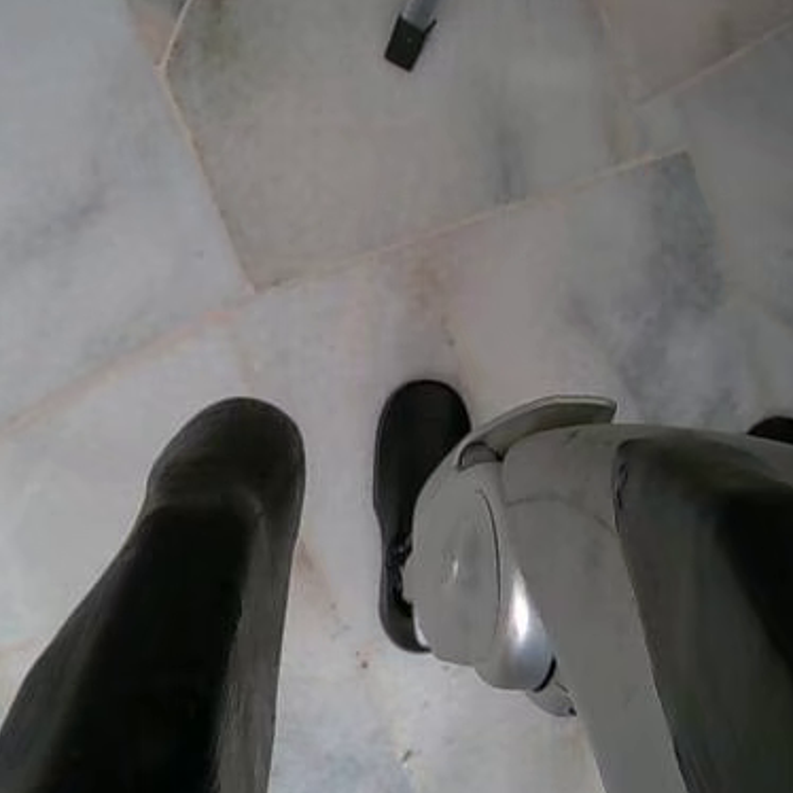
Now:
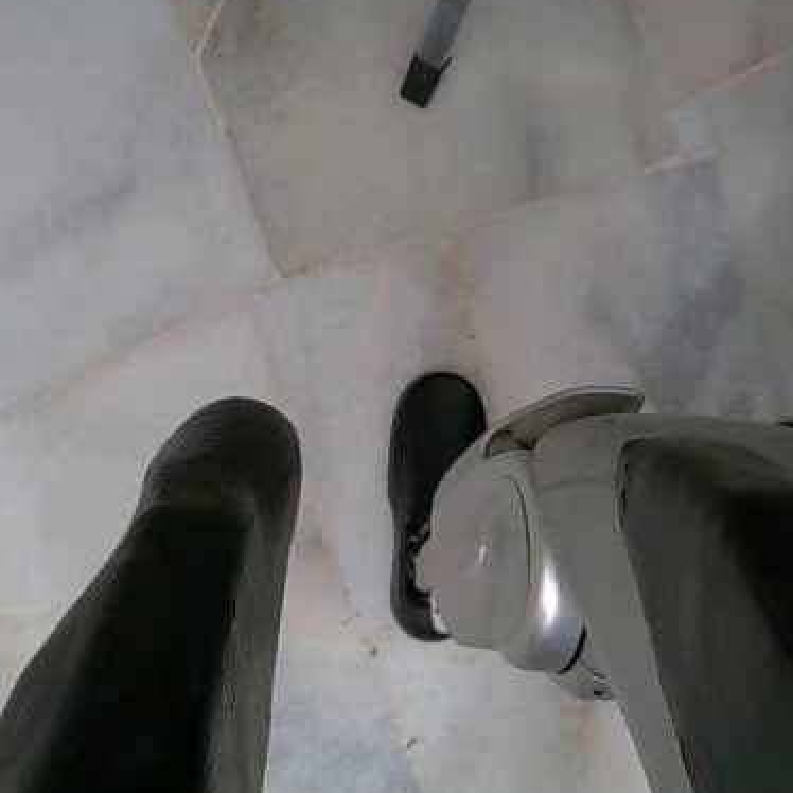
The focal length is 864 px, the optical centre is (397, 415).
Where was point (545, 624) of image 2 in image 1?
[518, 641]
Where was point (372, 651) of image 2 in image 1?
[362, 665]
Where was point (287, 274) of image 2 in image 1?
[261, 287]
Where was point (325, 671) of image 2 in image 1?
[316, 686]
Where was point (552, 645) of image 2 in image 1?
[526, 662]
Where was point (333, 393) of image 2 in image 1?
[313, 405]
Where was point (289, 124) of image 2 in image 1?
[256, 135]
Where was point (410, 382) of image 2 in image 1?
[391, 391]
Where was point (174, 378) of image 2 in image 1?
[151, 397]
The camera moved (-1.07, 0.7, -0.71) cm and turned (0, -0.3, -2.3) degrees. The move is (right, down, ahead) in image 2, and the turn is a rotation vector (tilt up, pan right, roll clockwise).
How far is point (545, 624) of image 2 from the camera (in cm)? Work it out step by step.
Same point in image 1: (518, 641)
Lens distortion: small
With the camera's turn undone = (518, 641) rotated by (0, 0.3, 2.3) degrees = (513, 646)
Shift in x = 513 - 545 = -32 px
Pixels from centre = 513 - 397 = 116 px
Depth = (focal length * move right - pixels from centre * move ahead) / shift = (864 * (-1.07) - 116 * (-0.71)) / (-32) = (-924.48 - (-82.36)) / (-32) = -842.12 / (-32) = 26.3 cm
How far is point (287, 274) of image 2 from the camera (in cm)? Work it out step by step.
Same point in image 1: (261, 287)
Lens distortion: small
With the camera's turn undone = (261, 287) rotated by (0, 0.3, 2.3) degrees = (271, 282)
Shift in x = 271 - 287 = -16 px
Pixels from centre = 271 - 397 = -126 px
Depth = (focal length * move right - pixels from centre * move ahead) / shift = (864 * (-1.07) - (-126) * (-0.71)) / (-16) = (-924.48 - 89.46) / (-16) = -1013.94 / (-16) = 63.4 cm
